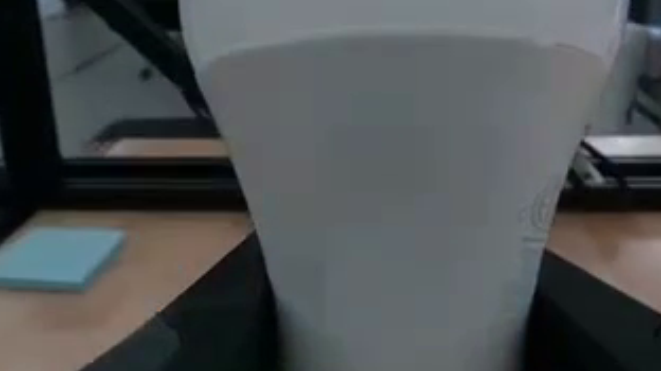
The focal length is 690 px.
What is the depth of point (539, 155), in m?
0.076
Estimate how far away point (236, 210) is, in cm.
53.7
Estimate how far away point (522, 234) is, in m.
0.079
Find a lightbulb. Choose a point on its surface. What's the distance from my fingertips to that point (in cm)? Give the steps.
Where the fingertips would meet: at (386, 253), depth: about 10.9 cm
Lightbulb: at (403, 71), depth: about 6.9 cm
Forward = object depth - fingertip depth = 6.9 - 10.9 = -4.0 cm
Right of the fingertips: about -0.2 cm
Down from the fingertips: about -2.5 cm
Distance = sqrt(forward^2 + right^2 + down^2) = sqrt((-4.0)^2 + (-0.2)^2 + (-2.5)^2) = 4.7 cm
